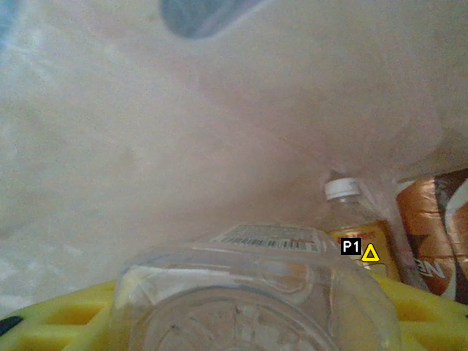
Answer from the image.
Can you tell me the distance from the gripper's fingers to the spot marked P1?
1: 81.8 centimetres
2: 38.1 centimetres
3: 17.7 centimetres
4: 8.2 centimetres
3
